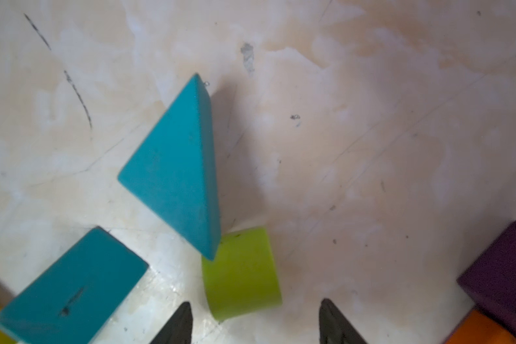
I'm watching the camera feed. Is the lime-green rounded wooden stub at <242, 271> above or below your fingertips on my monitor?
above
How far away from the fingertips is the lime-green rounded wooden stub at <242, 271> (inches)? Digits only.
0.9
